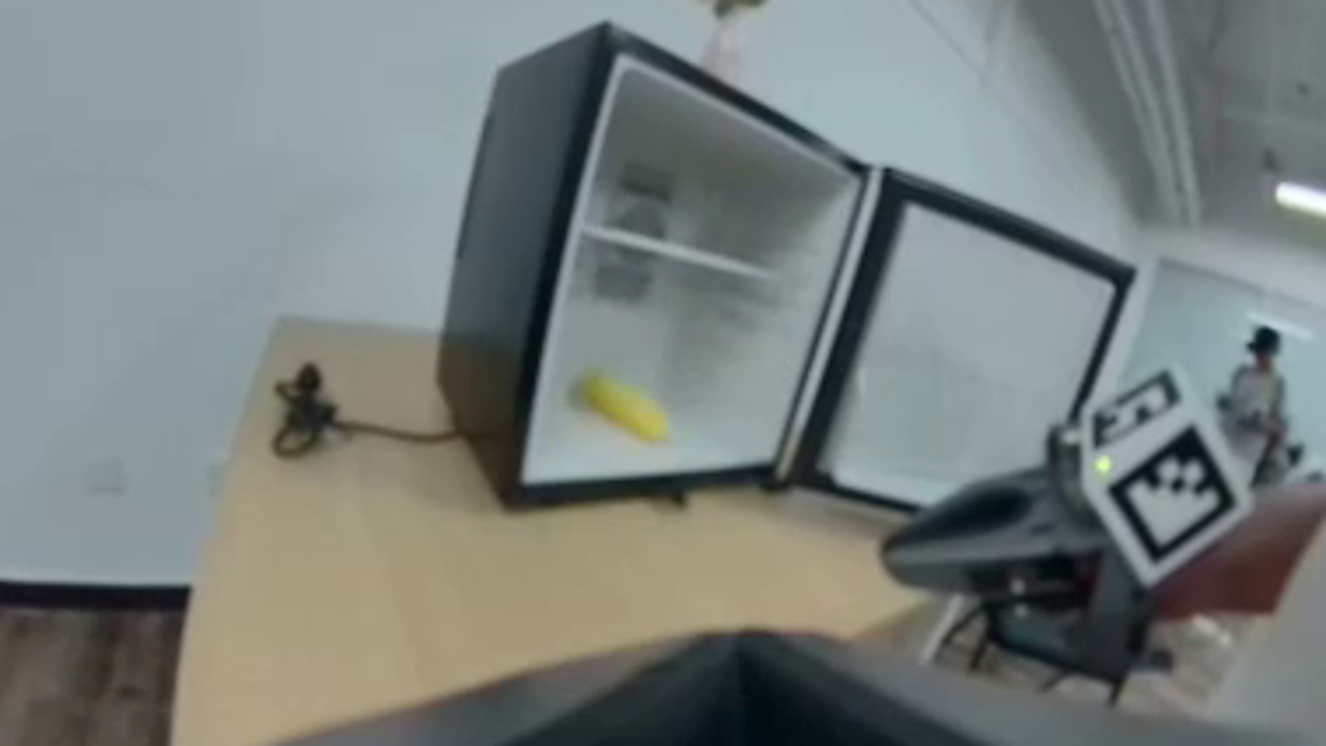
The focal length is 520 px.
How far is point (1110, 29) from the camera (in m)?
2.080
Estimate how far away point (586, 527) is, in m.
0.548
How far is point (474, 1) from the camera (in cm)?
86.9
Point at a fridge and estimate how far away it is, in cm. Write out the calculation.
Pixel: (837, 323)
Edge pixels: (676, 487), (836, 144)
Size in pixels = sqrt((836 - 676)^2 + (487 - 144)^2) = 378 px
True size ≈ 47.3 cm
Distance = focal length * true size / size in pixels = 520 * 47.3 / 378 = 65.1 cm
